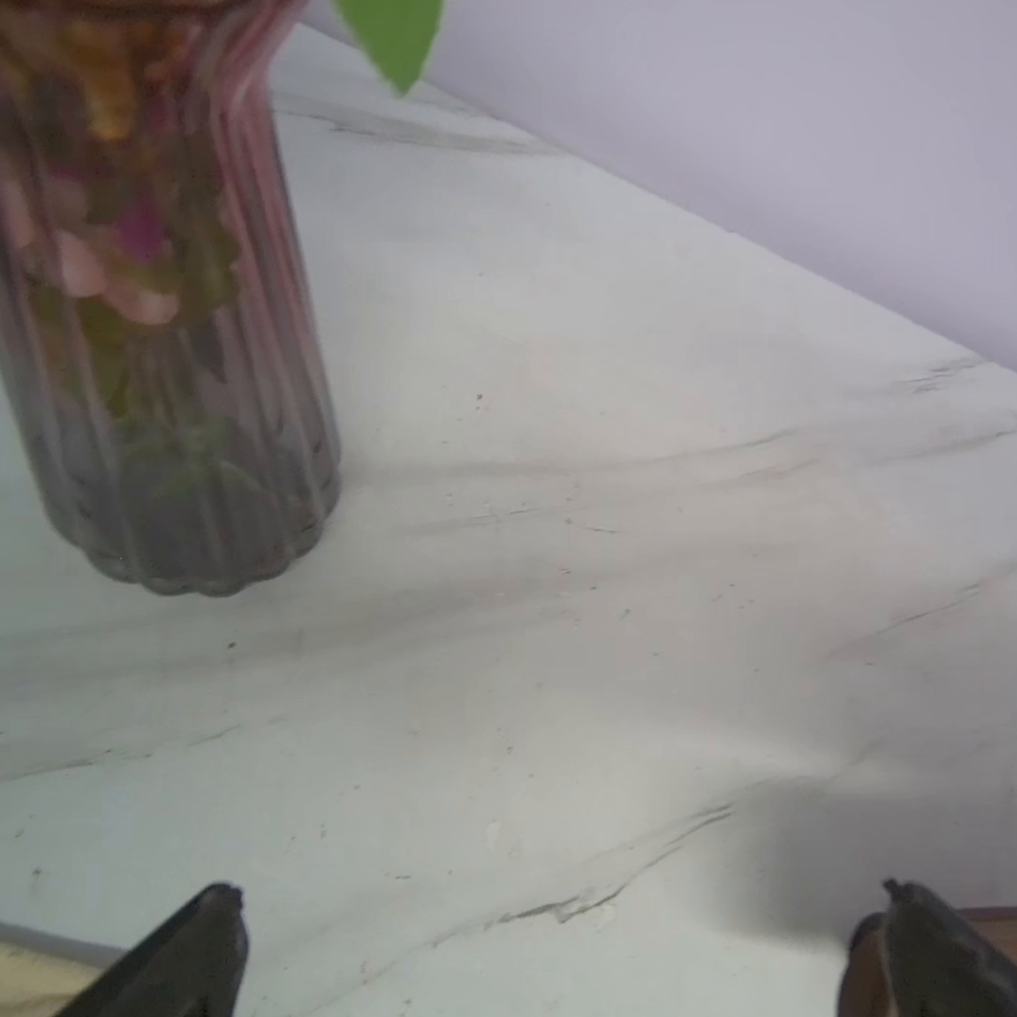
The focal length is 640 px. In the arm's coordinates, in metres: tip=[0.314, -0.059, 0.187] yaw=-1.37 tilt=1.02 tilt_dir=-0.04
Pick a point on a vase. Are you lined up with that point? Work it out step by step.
Vase: at (97, 108)
Going straight down, the gripper lands at: (408, 932)
Offset right in the picture ~ -0.092 m
Offset up in the picture ~ 0.114 m
Picture right, in the arm's axes = (cos(yaw), sin(yaw)) = (cos(-1.37), sin(-1.37)) = (0.199, -0.980)
Picture up, in the arm's axes = (-sin(yaw), cos(yaw)) = (0.980, 0.199)
Move = offset right * picture right + offset up * picture up = -0.092 * (0.199, -0.980) + 0.114 * (0.980, 0.199) = (0.093, 0.113) m
Target = tip + move = (0.314, -0.059) + (0.093, 0.113) = (0.407, 0.054) m
Length of the move = sqrt(0.093**2 + 0.113**2) = 0.146 m
Lined up (within 0.02 m)? 0.146 >= 0.02, so no
